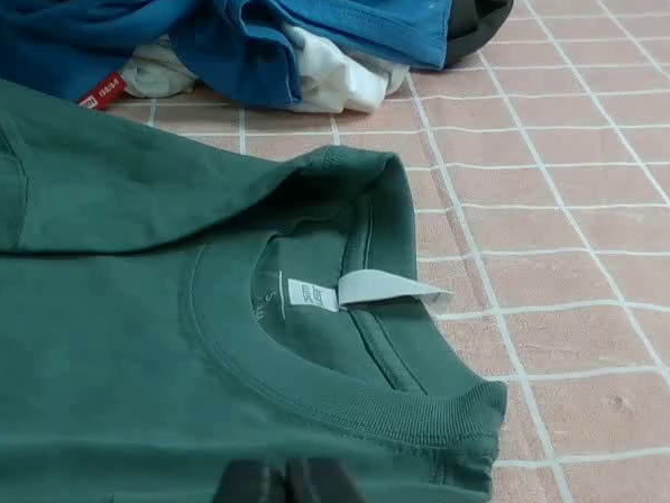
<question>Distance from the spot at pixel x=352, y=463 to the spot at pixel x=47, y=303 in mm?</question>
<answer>About 150 mm.</answer>
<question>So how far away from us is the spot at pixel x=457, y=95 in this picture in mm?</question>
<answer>That's 587 mm.</answer>
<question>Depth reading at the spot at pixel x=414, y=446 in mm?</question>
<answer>Estimated at 344 mm.</answer>
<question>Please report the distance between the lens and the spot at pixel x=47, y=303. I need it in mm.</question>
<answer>About 407 mm.</answer>
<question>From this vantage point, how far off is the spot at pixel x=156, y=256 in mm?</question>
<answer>Roughly 439 mm from the viewpoint.</answer>
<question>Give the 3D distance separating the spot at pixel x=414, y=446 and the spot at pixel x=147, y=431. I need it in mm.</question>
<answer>Approximately 91 mm.</answer>
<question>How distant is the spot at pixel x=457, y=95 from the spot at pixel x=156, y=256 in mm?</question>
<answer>Roughly 227 mm in a straight line.</answer>
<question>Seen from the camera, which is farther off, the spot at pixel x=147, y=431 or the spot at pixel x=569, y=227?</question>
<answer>The farther one is the spot at pixel x=569, y=227.</answer>
